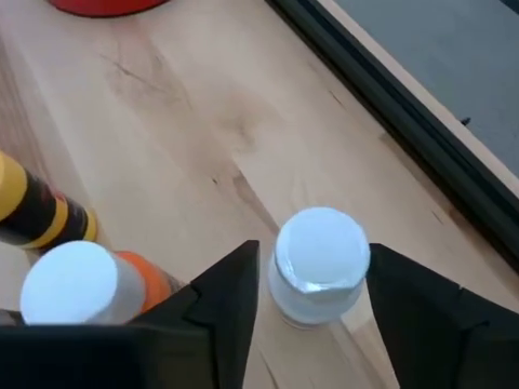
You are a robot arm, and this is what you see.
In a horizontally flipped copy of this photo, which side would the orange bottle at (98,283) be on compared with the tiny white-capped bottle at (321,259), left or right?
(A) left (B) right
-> B
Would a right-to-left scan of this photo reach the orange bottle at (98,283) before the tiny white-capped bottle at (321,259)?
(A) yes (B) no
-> B
